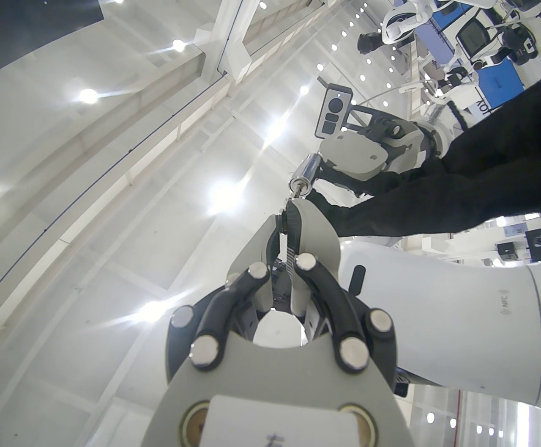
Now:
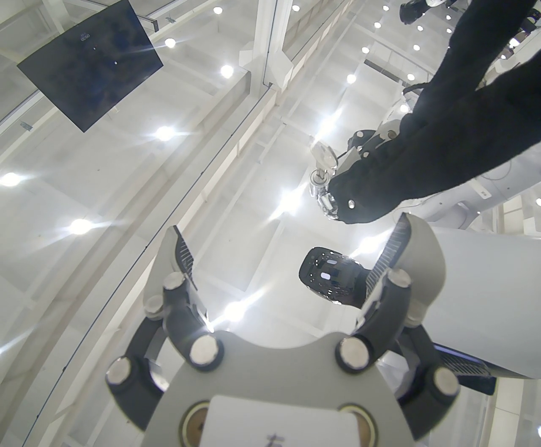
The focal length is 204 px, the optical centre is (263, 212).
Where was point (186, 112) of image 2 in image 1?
[122, 77]
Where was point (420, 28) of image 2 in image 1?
[369, 61]
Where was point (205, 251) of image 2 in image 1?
[123, 241]
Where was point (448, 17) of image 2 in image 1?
[392, 57]
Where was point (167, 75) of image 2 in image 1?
[106, 32]
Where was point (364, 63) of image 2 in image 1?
[317, 79]
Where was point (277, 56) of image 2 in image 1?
[236, 46]
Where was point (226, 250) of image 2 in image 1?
[151, 241]
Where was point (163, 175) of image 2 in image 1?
[80, 145]
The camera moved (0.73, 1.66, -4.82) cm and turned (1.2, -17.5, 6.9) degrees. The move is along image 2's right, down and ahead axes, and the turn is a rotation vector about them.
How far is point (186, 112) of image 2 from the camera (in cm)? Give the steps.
Same point in image 1: (122, 77)
Lens distortion: small
Without the rotation = (122, 77) rotated by (-1.2, 17.5, -6.9) degrees = (189, 114)
Disparity in x = 189 - 186 = 3 px, too small to triangulate
Estimated depth ≈ 345.8 cm
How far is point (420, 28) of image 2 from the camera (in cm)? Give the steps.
Same point in image 1: (369, 61)
Lens distortion: too large to triangulate
Estimated depth ≈ 399.9 cm
